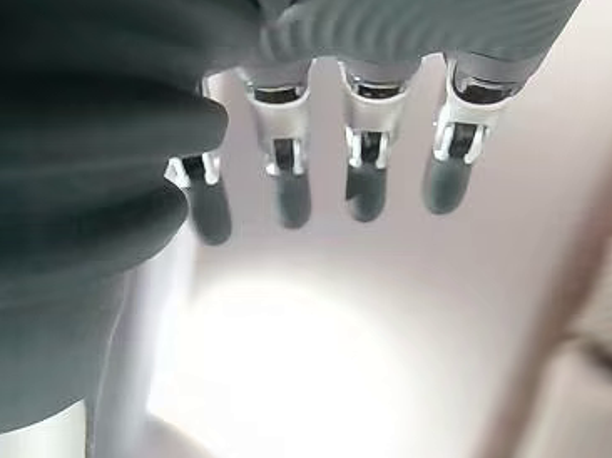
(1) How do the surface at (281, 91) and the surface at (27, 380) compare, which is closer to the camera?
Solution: The surface at (27, 380)
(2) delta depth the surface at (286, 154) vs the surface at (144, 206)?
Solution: 9.4 cm
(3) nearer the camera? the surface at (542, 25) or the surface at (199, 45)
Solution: The surface at (199, 45)
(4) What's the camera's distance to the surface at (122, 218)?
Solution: 6.4 cm
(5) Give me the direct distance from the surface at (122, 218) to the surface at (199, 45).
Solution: 2.2 cm
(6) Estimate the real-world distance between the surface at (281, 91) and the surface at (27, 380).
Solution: 10.2 cm
